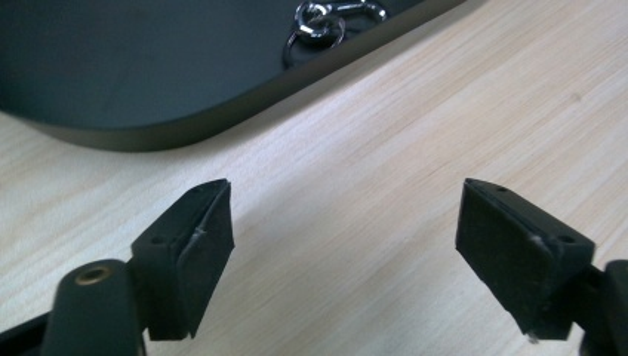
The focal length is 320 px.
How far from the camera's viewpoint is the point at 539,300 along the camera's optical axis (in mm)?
67

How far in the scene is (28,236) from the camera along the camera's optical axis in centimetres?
12.0

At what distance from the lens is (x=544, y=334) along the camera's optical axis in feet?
0.227

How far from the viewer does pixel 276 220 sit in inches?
5.38

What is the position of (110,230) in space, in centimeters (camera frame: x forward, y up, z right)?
(12.5, -2.0, -8.0)

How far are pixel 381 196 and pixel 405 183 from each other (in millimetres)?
14

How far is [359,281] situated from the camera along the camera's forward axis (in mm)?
138

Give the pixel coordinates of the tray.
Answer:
(111, 67)

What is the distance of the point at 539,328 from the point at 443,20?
0.155 m

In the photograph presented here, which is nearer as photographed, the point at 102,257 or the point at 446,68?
the point at 102,257

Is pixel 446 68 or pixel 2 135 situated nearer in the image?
pixel 2 135

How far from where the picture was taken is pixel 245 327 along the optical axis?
0.127 m

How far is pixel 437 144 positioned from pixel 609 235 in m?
0.102

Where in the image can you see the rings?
[326,18]

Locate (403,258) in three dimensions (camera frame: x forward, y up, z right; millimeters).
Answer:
(143, -36, 40)

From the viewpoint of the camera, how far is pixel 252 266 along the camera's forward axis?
13.2 cm

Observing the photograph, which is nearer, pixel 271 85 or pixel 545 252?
pixel 545 252

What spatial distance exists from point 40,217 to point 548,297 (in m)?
0.163

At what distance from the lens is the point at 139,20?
0.142 metres
